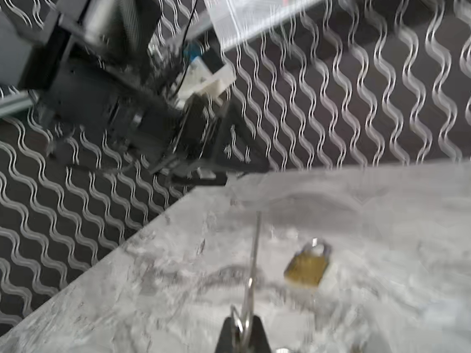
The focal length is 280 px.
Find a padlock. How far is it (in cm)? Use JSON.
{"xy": [307, 266], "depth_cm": 37.8}
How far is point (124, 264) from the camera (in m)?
0.614
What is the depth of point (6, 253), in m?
0.616
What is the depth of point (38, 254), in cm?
65.8
